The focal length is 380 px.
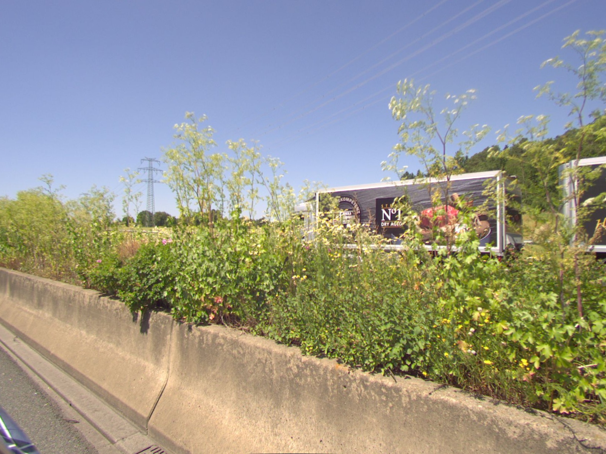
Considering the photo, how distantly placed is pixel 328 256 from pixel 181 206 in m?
1.47

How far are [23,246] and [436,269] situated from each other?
829 cm

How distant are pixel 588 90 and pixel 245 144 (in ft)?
8.31

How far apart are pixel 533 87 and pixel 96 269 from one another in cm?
419

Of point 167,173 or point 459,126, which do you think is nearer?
point 459,126

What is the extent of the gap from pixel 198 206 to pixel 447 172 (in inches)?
96.7

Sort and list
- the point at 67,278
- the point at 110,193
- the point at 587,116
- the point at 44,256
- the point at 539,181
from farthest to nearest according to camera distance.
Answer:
the point at 110,193
the point at 44,256
the point at 67,278
the point at 587,116
the point at 539,181

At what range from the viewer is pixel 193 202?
11.2ft

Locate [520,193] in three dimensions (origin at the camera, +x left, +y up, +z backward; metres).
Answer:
(-1.02, 0.15, -1.80)

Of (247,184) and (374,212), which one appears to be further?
(247,184)

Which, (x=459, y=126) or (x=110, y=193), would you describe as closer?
(x=459, y=126)

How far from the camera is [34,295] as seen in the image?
548cm

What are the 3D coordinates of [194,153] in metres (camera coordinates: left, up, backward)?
(0.99, 0.65, -3.42)

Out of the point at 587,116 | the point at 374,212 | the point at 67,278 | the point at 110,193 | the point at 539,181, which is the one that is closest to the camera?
the point at 539,181

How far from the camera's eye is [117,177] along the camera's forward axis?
151 inches

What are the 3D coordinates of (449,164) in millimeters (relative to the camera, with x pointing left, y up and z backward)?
(-930, 391, -2429)

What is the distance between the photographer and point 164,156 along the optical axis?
3863 mm

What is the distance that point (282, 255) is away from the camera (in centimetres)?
296

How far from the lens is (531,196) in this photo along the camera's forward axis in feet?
5.83

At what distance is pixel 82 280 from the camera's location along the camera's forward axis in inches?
204

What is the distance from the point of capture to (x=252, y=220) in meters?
3.17

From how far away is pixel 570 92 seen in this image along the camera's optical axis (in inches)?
78.3

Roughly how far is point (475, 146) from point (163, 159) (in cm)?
263
